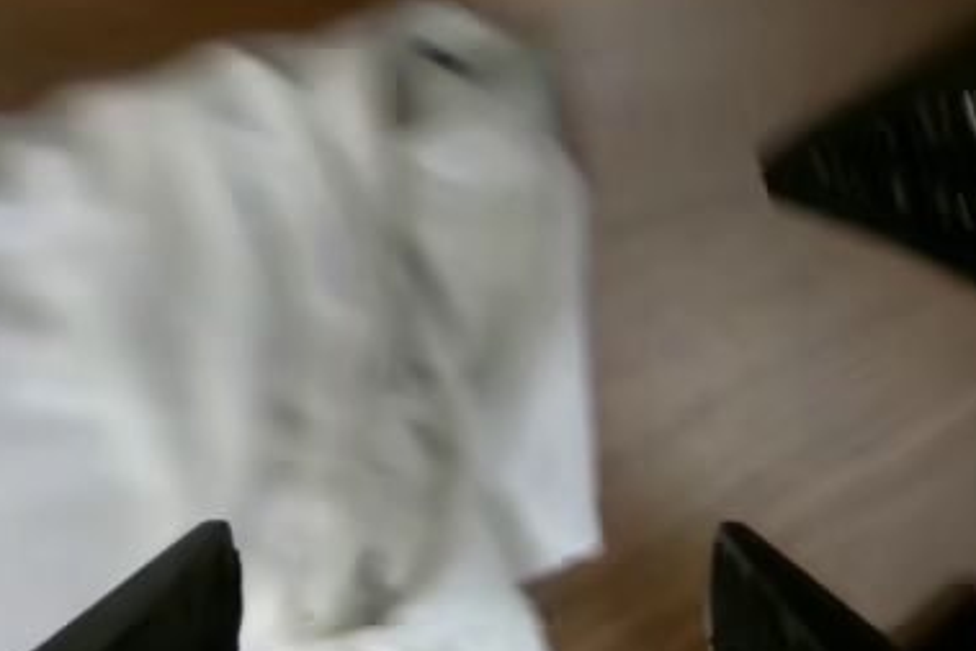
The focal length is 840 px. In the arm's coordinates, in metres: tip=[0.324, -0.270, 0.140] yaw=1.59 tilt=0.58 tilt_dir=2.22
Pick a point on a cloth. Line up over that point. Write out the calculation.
Cloth: pixel (178, 302)
Where the gripper would land: (216, 323)
Gap right in the image ≈ -0.010 m
Gap up in the image ≈ 0.006 m
Image right, in the arm's axes = (cos(yaw), sin(yaw)) = (cos(1.59), sin(1.59)) = (-0.019, 1.000)
Image up, in the arm's axes = (-sin(yaw), cos(yaw)) = (-1.000, -0.019)
Move = gap right × image right + gap up × image up = -0.010 × (-0.019, 1.000) + 0.006 × (-1.000, -0.019) = (-0.006, -0.010) m
Target = tip + move = (0.324, -0.270) + (-0.006, -0.010) = (0.318, -0.280) m
Length of the move = √((-0.006)² + (-0.010)²) = 0.012 m
Lined up before the move (within 0.02 m)? 0.012 < 0.02, so yes
